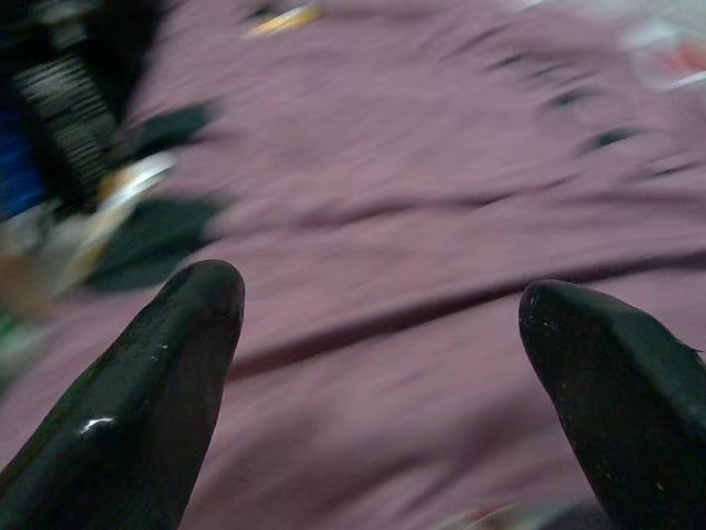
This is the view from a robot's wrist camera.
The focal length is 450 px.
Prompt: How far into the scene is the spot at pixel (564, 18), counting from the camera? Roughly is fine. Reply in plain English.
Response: The camera is 0.36 meters from the spot at pixel (564, 18).

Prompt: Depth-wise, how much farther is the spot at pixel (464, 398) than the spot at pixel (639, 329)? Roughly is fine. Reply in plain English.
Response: Close to 0.06 meters.

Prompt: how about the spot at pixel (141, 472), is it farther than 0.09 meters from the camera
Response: no

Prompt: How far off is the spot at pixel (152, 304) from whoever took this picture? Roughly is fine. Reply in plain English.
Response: Estimated at 0.08 meters.

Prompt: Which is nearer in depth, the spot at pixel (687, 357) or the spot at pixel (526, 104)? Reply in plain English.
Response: Should be the spot at pixel (687, 357).

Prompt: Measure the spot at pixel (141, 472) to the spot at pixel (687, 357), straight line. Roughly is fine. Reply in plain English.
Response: The distance is about 0.08 meters.

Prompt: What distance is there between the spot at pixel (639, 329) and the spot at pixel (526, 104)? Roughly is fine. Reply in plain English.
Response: Close to 0.27 meters.

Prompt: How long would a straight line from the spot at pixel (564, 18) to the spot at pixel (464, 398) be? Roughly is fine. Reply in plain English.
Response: Roughly 0.35 meters in a straight line.

